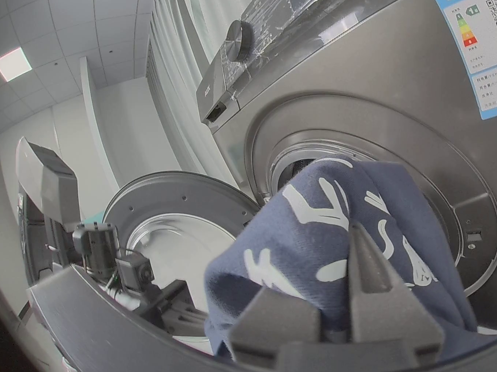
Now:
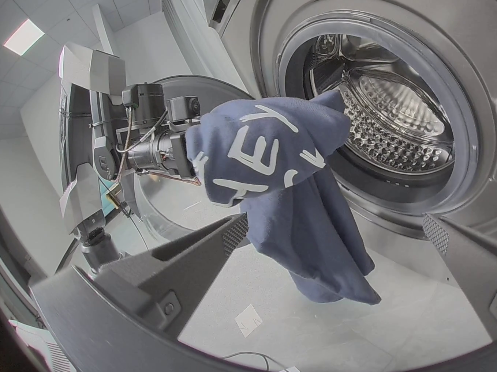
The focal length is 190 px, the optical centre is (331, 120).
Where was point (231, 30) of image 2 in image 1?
[226, 133]
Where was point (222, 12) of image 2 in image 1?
[217, 115]
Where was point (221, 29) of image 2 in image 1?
[214, 127]
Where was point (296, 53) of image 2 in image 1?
[288, 166]
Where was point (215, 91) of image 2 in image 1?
[205, 190]
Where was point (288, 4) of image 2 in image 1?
[281, 127]
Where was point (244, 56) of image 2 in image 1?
[237, 158]
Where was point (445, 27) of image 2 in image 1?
[410, 160]
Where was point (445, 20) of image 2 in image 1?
[409, 156]
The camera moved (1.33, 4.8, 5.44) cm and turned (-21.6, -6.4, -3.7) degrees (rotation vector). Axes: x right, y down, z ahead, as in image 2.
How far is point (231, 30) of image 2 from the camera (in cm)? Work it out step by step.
In image 1: (226, 133)
Lens distortion: too large to triangulate
Depth ≈ 32.6 cm
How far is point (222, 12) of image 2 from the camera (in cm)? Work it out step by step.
In image 1: (217, 115)
Lens distortion: too large to triangulate
Depth ≈ 31.7 cm
